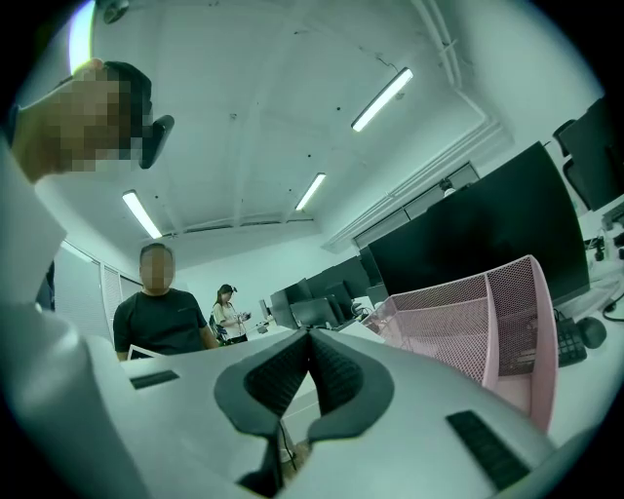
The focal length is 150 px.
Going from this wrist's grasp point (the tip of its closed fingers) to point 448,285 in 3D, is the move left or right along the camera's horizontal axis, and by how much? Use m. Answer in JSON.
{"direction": "right", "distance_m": 0.277}

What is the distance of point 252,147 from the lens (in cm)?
191.9

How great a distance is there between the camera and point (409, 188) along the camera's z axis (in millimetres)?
2508

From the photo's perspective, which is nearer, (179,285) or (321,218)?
(179,285)

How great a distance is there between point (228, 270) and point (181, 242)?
1.35 meters

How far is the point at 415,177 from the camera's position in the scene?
2.28 meters

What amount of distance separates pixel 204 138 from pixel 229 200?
1491 millimetres

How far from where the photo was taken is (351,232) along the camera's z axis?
3.93 m

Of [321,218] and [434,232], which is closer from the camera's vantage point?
[434,232]

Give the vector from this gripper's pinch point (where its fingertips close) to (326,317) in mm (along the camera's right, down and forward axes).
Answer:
(112, 462, 969)

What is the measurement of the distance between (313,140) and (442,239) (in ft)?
9.48

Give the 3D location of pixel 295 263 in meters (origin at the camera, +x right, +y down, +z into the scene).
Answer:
(-0.440, 0.348, 3.871)

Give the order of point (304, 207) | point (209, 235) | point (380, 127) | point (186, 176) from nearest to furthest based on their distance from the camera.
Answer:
point (186, 176)
point (380, 127)
point (209, 235)
point (304, 207)

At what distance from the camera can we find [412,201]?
279.6 cm

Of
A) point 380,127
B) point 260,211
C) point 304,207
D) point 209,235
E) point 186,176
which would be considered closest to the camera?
point 186,176

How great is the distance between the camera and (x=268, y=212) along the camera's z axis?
381.2 centimetres

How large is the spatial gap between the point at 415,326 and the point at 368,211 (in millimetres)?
3303

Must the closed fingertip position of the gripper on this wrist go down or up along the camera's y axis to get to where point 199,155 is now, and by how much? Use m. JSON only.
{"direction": "up", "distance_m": 1.481}

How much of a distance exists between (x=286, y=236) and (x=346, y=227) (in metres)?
1.68

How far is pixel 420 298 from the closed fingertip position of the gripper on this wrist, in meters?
0.31

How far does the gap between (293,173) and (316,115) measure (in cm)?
130.4

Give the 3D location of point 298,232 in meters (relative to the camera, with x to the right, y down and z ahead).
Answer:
(-0.407, -0.539, 4.342)

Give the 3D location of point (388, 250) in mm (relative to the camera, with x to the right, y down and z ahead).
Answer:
(219, 1, 397)

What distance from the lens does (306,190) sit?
286.7cm

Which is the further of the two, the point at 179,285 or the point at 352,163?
the point at 352,163

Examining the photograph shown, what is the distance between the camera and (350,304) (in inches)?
41.93

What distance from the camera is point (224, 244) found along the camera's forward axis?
3243 mm
